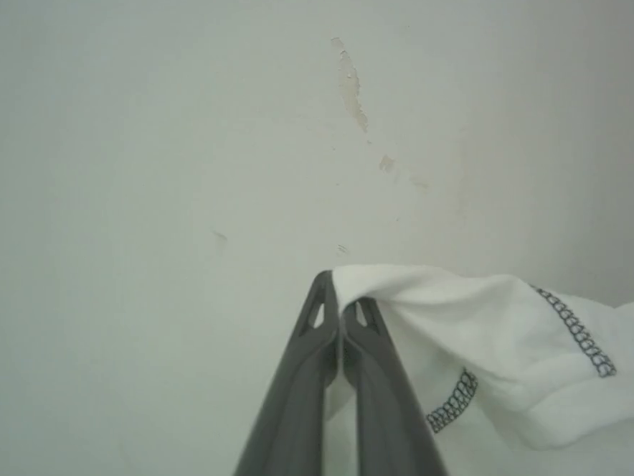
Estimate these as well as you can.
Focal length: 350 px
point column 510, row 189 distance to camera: 0.409 meters.
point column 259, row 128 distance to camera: 0.363 meters.
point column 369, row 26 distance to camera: 0.378 meters.
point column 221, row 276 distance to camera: 0.356 meters.
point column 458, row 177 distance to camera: 0.398 meters.
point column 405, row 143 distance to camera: 0.388 meters.
